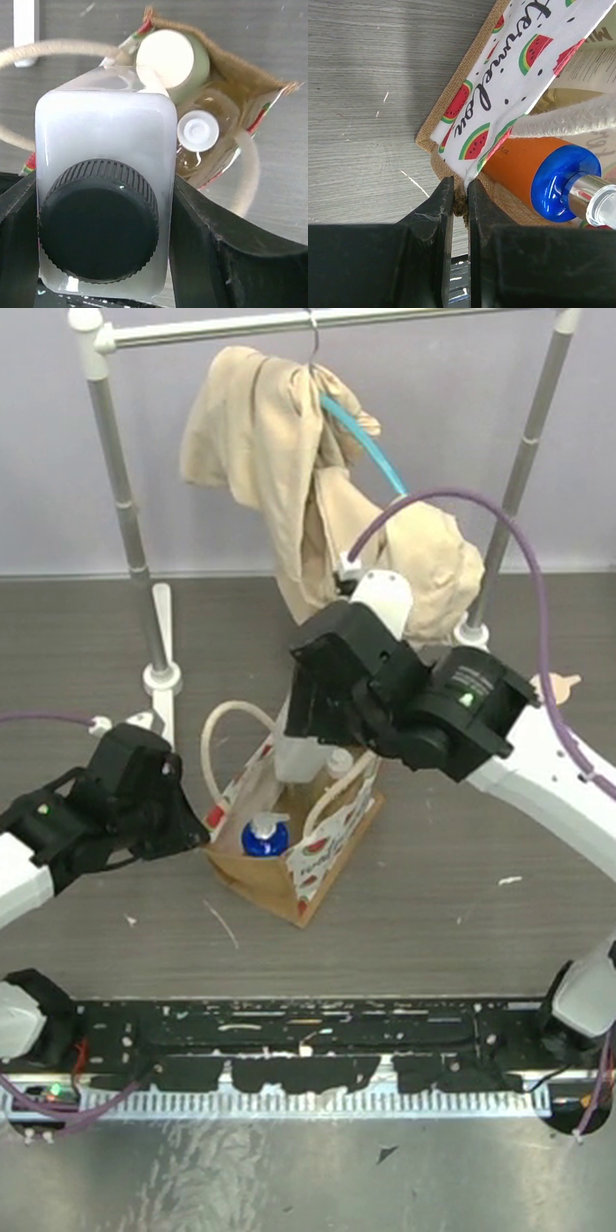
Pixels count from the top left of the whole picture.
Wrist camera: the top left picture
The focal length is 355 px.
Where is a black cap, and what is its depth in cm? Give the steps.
Pixel: (103, 178)
Edge pixels: (98, 159), (98, 282)
Span in pixels = 282 − 159 = 123 px
Real span ≈ 3.6 cm
Depth = focal length × real span / span in pixels = 355 × 3.6 / 123 = 10.4 cm
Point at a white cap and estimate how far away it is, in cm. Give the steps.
Pixel: (198, 130)
Edge pixels: (199, 111), (199, 151)
Span in pixels = 151 − 111 = 40 px
Real span ≈ 2.9 cm
Depth = focal length × real span / span in pixels = 355 × 2.9 / 40 = 25.7 cm
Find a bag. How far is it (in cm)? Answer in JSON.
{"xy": [237, 87], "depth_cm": 29.5}
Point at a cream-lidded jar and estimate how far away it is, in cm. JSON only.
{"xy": [172, 58], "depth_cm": 28.1}
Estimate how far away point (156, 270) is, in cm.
12.1
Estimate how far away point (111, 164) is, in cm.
10.5
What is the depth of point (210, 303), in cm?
7.8
